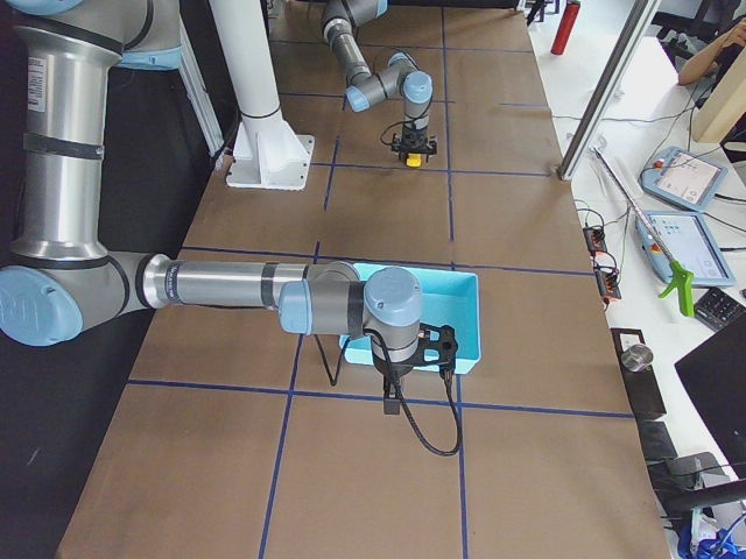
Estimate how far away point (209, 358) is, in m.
1.074
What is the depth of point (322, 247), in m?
1.267
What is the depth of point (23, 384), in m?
0.835
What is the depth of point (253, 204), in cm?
137.4
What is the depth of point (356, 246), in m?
1.272
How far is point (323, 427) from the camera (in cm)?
97.8
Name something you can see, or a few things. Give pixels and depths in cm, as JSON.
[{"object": "black laptop", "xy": [713, 374], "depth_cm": 90.4}, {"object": "steel cylinder weight", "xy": [637, 358], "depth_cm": 108.4}, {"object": "red fire extinguisher", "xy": [567, 21], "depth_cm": 198.2}, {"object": "green handled reacher grabber", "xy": [682, 278], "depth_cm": 123.1}, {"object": "aluminium frame post", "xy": [596, 119], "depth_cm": 124.4}, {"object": "black keyboard", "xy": [716, 309], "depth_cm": 125.6}]
